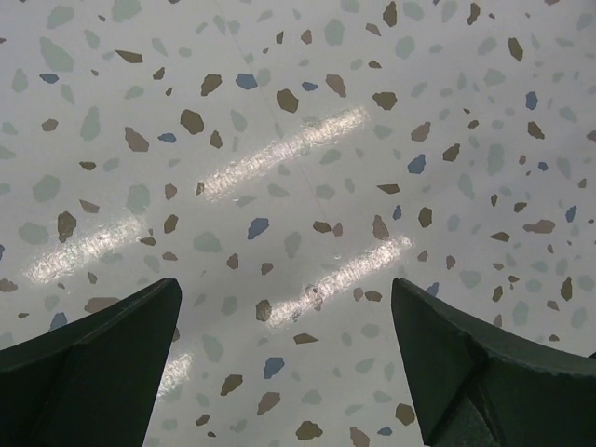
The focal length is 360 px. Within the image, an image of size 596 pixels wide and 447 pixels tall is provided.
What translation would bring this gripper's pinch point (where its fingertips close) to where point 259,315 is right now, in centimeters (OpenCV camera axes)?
(-2.4, 4.0, 11.7)

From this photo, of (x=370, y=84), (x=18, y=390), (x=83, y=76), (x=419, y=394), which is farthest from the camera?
(x=370, y=84)

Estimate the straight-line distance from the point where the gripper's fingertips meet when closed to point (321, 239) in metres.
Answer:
0.128

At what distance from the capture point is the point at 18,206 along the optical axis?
0.238 m

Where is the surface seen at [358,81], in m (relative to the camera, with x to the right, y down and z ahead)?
(0.043, -0.112, 0.280)

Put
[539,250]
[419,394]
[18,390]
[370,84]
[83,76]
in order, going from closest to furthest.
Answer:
[18,390] → [419,394] → [83,76] → [370,84] → [539,250]

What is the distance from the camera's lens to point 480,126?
0.299 meters

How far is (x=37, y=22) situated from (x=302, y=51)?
7.07 inches

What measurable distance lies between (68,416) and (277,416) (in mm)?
217

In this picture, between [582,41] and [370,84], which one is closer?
[370,84]

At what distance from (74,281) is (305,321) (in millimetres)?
163

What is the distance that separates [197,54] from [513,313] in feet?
1.059

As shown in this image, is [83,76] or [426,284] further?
[426,284]

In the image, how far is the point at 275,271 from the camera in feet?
0.877

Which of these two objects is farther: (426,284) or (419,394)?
(426,284)

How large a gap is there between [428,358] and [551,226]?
0.274 m

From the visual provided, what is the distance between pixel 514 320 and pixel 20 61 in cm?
41.6

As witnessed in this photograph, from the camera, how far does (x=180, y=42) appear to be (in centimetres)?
25.7

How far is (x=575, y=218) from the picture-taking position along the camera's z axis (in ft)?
1.031

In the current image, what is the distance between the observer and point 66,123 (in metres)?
0.243

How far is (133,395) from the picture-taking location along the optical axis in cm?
10.7

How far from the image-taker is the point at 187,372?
0.839ft

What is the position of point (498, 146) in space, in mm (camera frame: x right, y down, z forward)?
(163, -67, 301)

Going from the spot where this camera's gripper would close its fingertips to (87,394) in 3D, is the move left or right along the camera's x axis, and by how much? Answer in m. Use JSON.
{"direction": "left", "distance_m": 0.042}

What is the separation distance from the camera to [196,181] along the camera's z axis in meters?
0.258

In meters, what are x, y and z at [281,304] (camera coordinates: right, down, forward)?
(-0.016, 0.057, 0.268)

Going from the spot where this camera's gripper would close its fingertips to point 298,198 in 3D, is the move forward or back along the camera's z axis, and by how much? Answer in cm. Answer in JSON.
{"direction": "forward", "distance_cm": 12.3}
